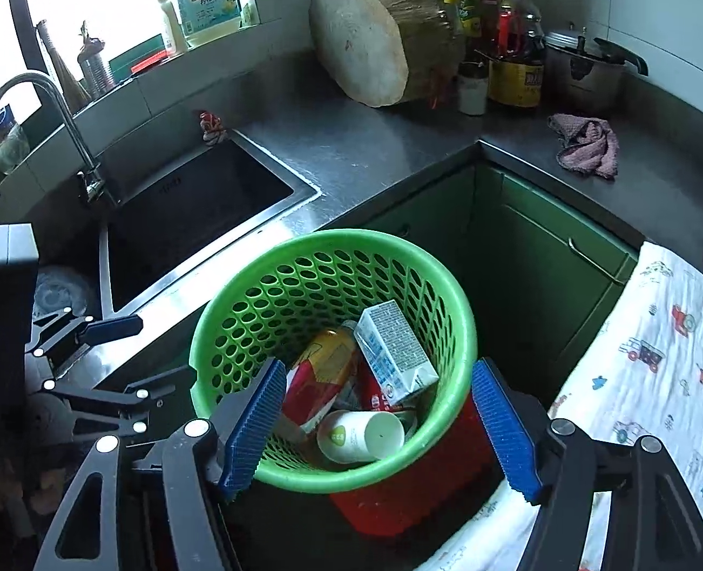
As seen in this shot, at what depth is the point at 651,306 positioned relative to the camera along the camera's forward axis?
246 mm

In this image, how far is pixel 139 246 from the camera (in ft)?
2.138

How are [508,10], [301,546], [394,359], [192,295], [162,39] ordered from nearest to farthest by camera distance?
[394,359], [192,295], [508,10], [162,39], [301,546]

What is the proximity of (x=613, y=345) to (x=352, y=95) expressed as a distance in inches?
27.82

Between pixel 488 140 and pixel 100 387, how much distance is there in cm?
70.6

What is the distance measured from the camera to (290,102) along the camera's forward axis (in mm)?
736

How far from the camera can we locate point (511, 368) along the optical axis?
820 millimetres

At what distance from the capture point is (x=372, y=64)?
53.6 cm

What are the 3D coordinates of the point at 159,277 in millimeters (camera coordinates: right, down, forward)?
(-466, -16, 709)

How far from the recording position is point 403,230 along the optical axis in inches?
21.11

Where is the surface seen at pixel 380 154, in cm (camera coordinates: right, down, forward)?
(4.5, -21.3, 51.2)

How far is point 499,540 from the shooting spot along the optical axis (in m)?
0.169

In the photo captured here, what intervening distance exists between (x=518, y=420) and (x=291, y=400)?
0.936ft

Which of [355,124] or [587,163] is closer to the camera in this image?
[587,163]

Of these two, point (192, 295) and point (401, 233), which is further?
point (401, 233)

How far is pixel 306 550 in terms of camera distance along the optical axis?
28.17 inches

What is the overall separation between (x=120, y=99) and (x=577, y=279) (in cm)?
99.9

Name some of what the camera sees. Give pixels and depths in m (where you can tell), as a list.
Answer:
- pink rag (588, 145): 0.423 m
- detergent jug (208, 0)
- pressure cooker (583, 67): 0.452 m
- stainless steel counter (378, 148): 0.525 m
- sunken sink (189, 213): 0.691 m
- thick round wooden chopping block (362, 46): 0.524 m
